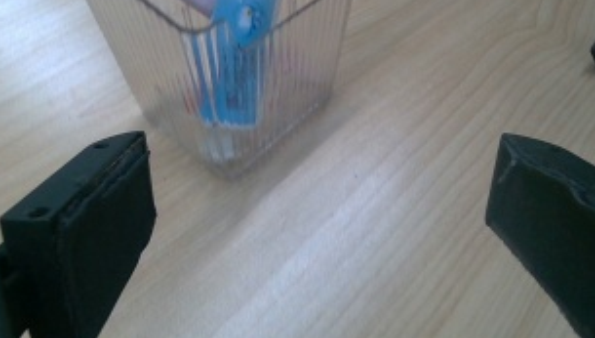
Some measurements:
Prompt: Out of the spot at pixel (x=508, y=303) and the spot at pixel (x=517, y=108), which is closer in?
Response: the spot at pixel (x=508, y=303)

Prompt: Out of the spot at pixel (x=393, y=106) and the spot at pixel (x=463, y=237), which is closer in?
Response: the spot at pixel (x=463, y=237)

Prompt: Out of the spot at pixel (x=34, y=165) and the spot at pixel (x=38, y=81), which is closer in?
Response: the spot at pixel (x=34, y=165)

